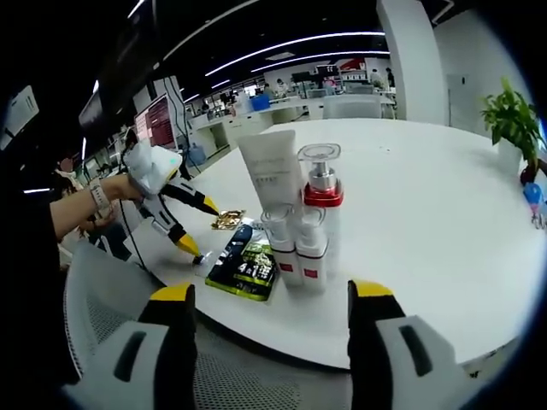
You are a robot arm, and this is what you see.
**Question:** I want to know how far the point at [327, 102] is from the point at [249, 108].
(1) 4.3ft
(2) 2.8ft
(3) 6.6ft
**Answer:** 3

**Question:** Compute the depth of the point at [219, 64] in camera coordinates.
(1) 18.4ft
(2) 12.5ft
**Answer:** 2

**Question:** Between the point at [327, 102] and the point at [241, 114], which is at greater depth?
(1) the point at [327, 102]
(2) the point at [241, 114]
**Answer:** 2

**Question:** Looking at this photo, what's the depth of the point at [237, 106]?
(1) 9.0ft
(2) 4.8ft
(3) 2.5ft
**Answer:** 1

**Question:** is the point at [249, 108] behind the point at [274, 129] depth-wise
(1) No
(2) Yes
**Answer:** 2

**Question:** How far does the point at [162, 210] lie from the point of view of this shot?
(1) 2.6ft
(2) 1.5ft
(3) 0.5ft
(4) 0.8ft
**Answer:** 4

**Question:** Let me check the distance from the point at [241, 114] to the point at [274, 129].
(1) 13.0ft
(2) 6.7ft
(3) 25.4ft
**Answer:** 2

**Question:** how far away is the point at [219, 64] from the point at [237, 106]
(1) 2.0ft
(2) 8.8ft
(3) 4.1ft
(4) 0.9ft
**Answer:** 2

